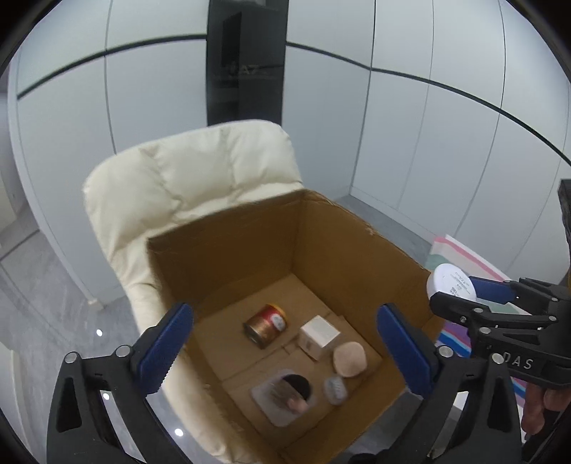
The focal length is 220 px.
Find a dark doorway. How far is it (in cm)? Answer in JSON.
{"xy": [246, 61], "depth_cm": 65.9}
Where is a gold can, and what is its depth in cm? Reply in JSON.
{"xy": [266, 325], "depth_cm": 34.1}
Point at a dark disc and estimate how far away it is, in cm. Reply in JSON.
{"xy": [300, 384], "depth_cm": 27.7}
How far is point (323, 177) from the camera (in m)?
1.40
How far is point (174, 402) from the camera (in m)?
0.18
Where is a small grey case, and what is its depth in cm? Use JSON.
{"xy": [335, 390], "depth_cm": 29.7}
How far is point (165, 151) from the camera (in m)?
0.38
